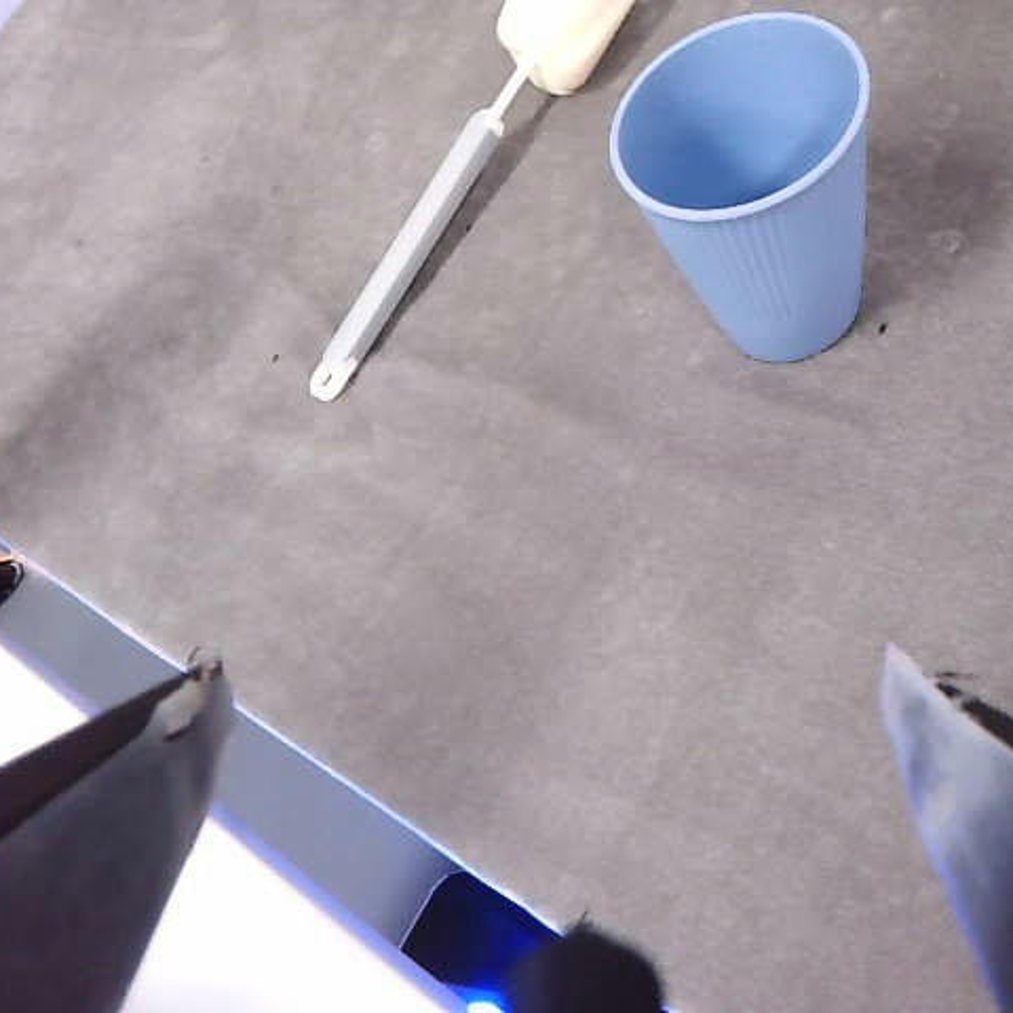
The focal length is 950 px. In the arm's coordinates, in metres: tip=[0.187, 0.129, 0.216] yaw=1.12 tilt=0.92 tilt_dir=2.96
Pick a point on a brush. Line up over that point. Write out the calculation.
Brush: at (435, 212)
Going straight down, the gripper lands at: (777, 884)
Error right in the picture ≈ -0.132 m
Error up in the picture ≈ 0.315 m
Picture right, in the arm's axes = (cos(yaw), sin(yaw)) = (cos(1.12), sin(1.12)) = (0.436, 0.900)
Picture up, in the arm's axes = (-sin(yaw), cos(yaw)) = (-0.900, 0.436)
Move = error right × picture right + error up × picture up = -0.132 × (0.436, 0.900) + 0.315 × (-0.900, 0.436) = (-0.341, 0.019) m
Goal = tip + move = (0.187, 0.129) + (-0.341, 0.019) = (-0.154, 0.148) m
Distance to move = √((-0.341)² + 0.019²) = 0.342 m
Already lined up (within 0.02 m)? 0.342 ≥ 0.02, so no
